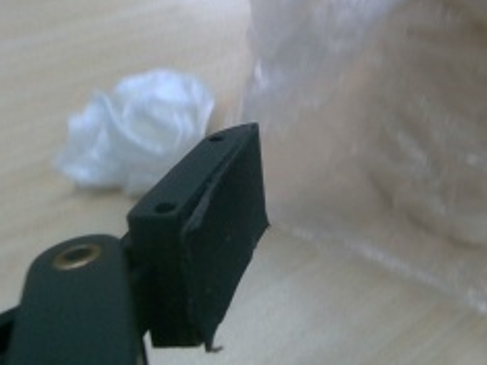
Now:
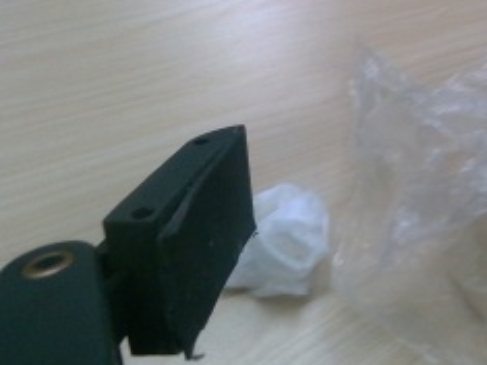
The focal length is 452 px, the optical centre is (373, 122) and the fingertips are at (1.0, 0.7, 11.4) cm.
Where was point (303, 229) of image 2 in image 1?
[170, 108]
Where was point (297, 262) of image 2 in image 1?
[158, 144]
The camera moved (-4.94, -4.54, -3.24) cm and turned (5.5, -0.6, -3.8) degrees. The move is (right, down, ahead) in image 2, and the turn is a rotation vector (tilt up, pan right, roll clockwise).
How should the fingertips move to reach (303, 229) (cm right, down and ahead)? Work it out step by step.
In image 1: (170, 108)
Lens distortion: small
Without the rotation = (170, 108) rotated by (-5.5, 0.6, 3.8) degrees = (176, 138)
Disparity in x = 176 - 303 = -127 px
Pixels from centre = 176 - 373 = -197 px
Depth = (focal length × move right - pixels from centre × move ahead) / disparity = (452 × (-4.94) - (-197) × (-3.24)) / (-127) = (-2232.88 - 638.28) / (-127) = -2871.16 / (-127) = 22.6 cm
Right of the camera = (x - centre x) × depth / focal length = (303 - 373) × 22.6 / 452 = -3.5 cm
Down from the camera = (y - centre y) × depth / focal length = (229 - 122) × 22.6 / 452 = 5.4 cm
From the fingertips = (right, down, depth) - fingertips = (-3.5, 5.4, 22.6) - (1.0, 0.7, 11.4) = (-4.5, 4.7, 11.2) cm
Would closing now pinch that exact spot? no
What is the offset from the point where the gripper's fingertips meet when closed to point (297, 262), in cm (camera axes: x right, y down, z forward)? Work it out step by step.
In image 1: (158, 144)
Lens distortion: small
Without the rotation = (158, 144) rotated by (-5.5, 0.6, 3.8) degrees = (160, 173)
Disparity in x = 160 - 297 = -137 px
Pixels from centre = 160 - 373 = -213 px
Depth = (focal length × move right - pixels from centre × move ahead) / disparity = (452 × (-4.94) - (-213) × (-3.24)) / (-137) = (-2232.88 - 690.12) / (-137) = -2923 / (-137) = 21.3 cm
Right of the camera = (x - centre x) × depth / focal length = (297 - 373) × 21.3 / 452 = -3.6 cm
Down from the camera = (y - centre y) × depth / focal length = (262 - 122) × 21.3 / 452 = 6.6 cm
From the fingertips = (right, down, depth) - fingertips = (-3.6, 6.6, 21.3) - (1.0, 0.7, 11.4) = (-4.6, 5.9, 9.9) cm
Would closing now pinch that exact spot? no
